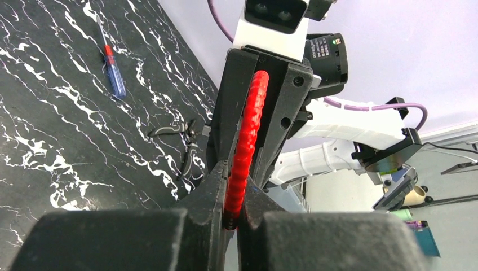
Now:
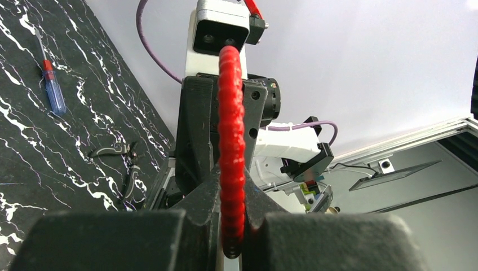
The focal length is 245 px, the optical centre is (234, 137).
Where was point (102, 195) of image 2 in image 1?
[162, 173]
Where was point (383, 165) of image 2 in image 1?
out of view
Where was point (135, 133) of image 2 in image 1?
[193, 110]
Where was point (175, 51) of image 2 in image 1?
[231, 20]
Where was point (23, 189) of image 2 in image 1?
[93, 168]
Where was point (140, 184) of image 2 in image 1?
[198, 161]
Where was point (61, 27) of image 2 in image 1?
[120, 10]
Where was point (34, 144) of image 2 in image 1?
[100, 127]
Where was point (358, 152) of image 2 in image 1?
[458, 129]
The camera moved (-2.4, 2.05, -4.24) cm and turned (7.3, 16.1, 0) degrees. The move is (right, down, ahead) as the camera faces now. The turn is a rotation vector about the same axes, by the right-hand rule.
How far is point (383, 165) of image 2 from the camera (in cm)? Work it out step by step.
In image 1: out of view, so can't triangulate
Estimated depth ≈ 85.3 cm
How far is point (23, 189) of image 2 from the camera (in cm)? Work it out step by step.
In image 1: (93, 168)
Lens distortion: small
Corrected for the turn = (93, 168) rotated by (-7.3, -16.1, 0) degrees = (-27, 213)
Shift in x = -27 − 23 = -50 px
Pixels from centre = -27 − 234 = -261 px
Depth = (focal length × move right − pixels from centre × move ahead) / shift = (245 × (-2.4) − (-261) × (-4.24)) / (-50) = (-588 − 1106.64) / (-50) = -1694.64 / (-50) = 33.9 cm
